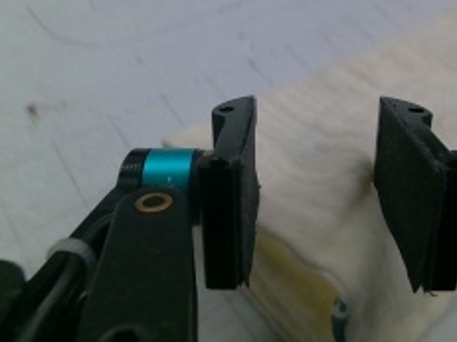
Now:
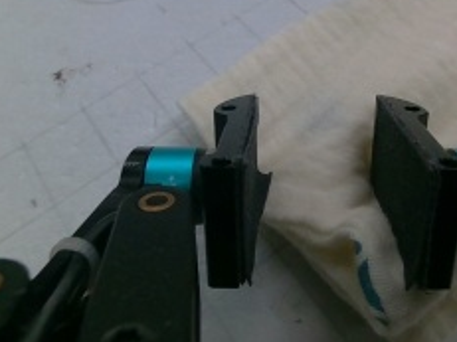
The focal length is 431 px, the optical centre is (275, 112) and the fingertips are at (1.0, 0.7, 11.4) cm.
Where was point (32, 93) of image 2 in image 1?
[3, 124]
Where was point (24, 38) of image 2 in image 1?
out of view
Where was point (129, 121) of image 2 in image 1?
[100, 163]
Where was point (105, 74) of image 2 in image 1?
[79, 114]
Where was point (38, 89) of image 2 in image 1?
[9, 120]
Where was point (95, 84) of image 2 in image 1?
[69, 123]
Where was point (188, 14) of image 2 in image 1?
[164, 69]
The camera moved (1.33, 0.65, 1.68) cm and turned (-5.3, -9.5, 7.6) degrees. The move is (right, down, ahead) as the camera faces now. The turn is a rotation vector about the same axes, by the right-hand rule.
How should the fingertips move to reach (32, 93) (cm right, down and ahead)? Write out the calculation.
Match in image 1: (3, 124)
Lens distortion: small
Corrected for the turn = (3, 124) rotated by (5.3, 9.5, -7.6) degrees = (95, 113)
Shift in x = 95 - 32 = 63 px
Pixels from centre = 95 - 275 = -180 px
Depth = (focal length · move right - pixels from centre · move ahead) / shift = (431 · 1.33 - (-180) · 1.68) / 63 = (573.23 - (-302.4)) / 63 = 875.63 / 63 = 13.9 cm
Right of the camera = (x - centre x) · depth / focal length = (32 - 275) · 13.9 / 431 = -7.8 cm
Down from the camera = (y - centre y) · depth / focal length = (93 - 112) · 13.9 / 431 = -0.6 cm
Offset = (right, down, depth) - fingertips = (-7.8, -0.6, 13.9) - (1.0, 0.7, 11.4) = (-8.8, -1.3, 2.5) cm
Is that point where the fingertips would close? no
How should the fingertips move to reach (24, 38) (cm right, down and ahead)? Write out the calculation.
Match in image 1: out of view, so can't triangulate
Depth by eye ≈ 15.3 cm
Right of the camera = (x - centre x) · depth / focal length = (24 - 275) · 15.3 / 431 = -8.9 cm
Down from the camera = (y - centre y) · depth / focal length = (38 - 112) · 15.3 / 431 = -2.6 cm
Offset = (right, down, depth) - fingertips = (-8.9, -2.6, 15.3) - (1.0, 0.7, 11.4) = (-9.9, -3.3, 3.9) cm
Is that point where the fingertips would close? no
